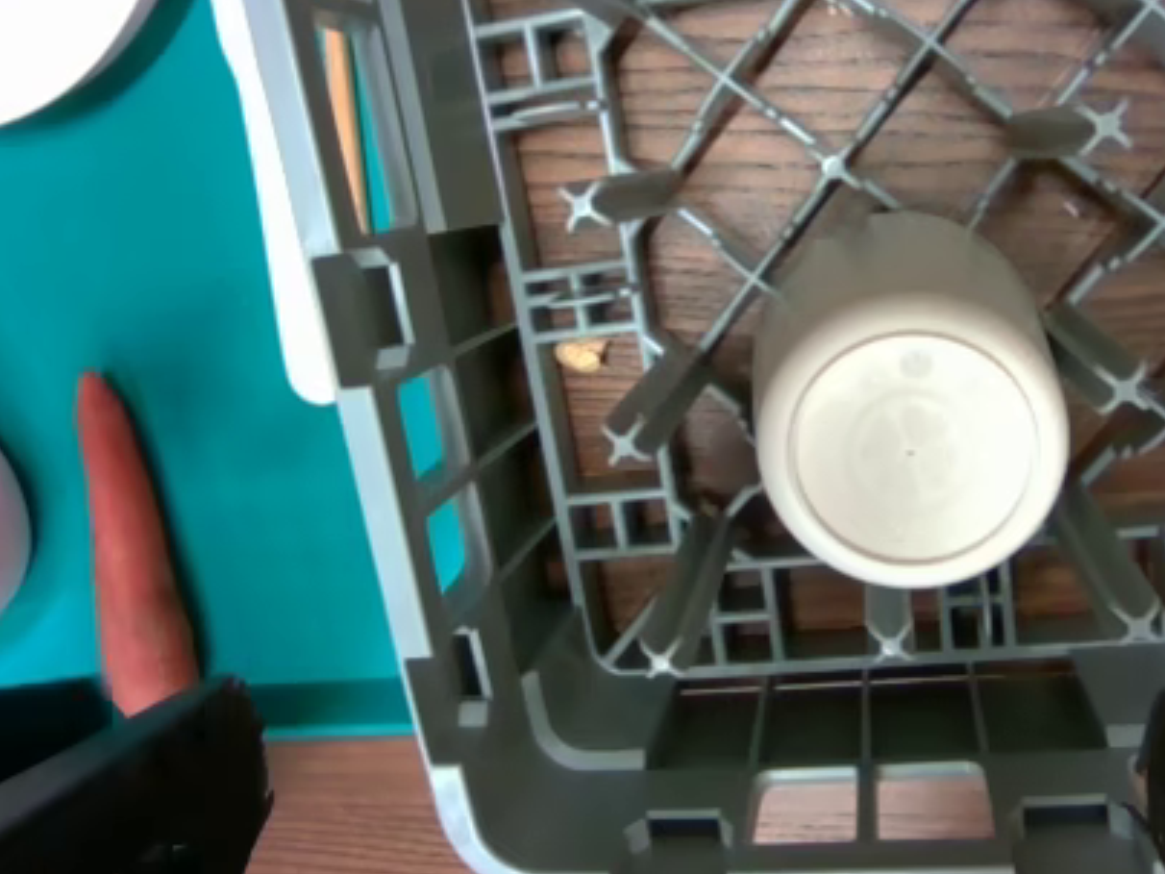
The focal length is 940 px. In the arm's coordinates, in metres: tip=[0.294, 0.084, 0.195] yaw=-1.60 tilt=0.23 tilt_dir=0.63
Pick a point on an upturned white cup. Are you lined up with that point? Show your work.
Upturned white cup: pixel (909, 434)
Where the gripper would land: (768, 463)
Error right in the image ~ 0.025 m
Error up in the image ~ 0.007 m
Image right, in the arm's axes = (cos(yaw), sin(yaw)) = (cos(-1.60), sin(-1.60)) = (-0.029, -1.000)
Image up, in the arm's axes = (-sin(yaw), cos(yaw)) = (1.000, -0.029)
Move = error right * image right + error up * image up = 0.025 * (-0.029, -1.000) + 0.007 * (1.000, -0.029) = (0.006, -0.025) m
Goal = tip + move = (0.294, 0.084) + (0.006, -0.025) = (0.300, 0.059) m
Length of the move = sqrt(0.006**2 + (-0.025)**2) = 0.026 m
Lined up (within 0.02 m)? 0.026 >= 0.02, so no
